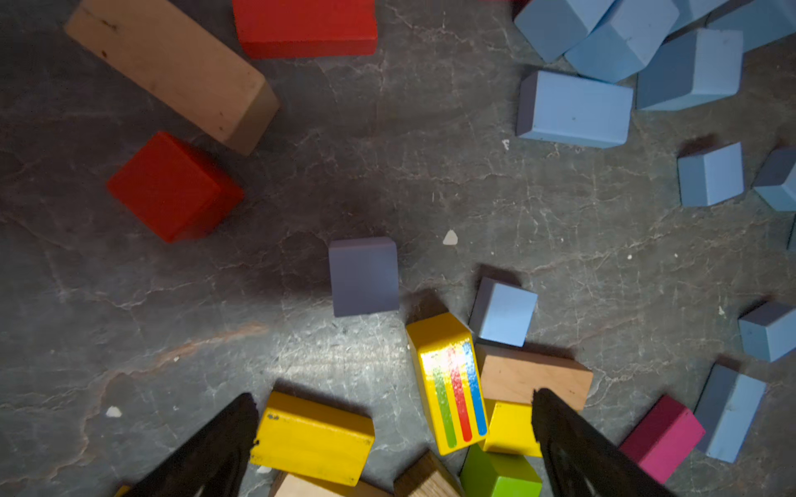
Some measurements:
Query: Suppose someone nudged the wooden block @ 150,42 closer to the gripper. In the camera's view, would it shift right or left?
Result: Right
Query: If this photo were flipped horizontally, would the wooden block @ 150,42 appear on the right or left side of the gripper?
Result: Right
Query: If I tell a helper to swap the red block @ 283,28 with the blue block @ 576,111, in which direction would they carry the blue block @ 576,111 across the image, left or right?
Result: Left
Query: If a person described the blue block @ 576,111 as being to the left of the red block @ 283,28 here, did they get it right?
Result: No
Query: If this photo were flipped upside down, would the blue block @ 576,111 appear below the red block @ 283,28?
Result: No
